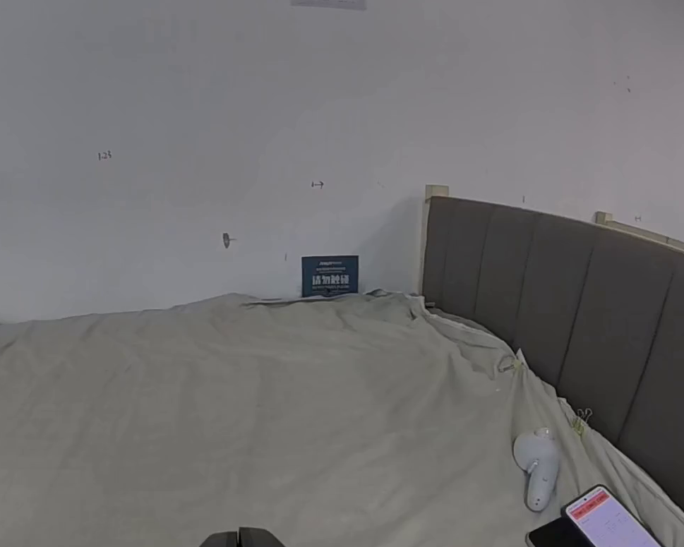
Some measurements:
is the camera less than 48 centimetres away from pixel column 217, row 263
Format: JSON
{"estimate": false}
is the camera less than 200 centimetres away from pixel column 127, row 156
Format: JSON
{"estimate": true}
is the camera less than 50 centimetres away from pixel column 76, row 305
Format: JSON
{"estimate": false}
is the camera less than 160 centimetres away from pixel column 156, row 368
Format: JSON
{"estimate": true}
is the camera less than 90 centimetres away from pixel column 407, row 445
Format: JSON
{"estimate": true}
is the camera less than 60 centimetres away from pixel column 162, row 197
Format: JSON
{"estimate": false}
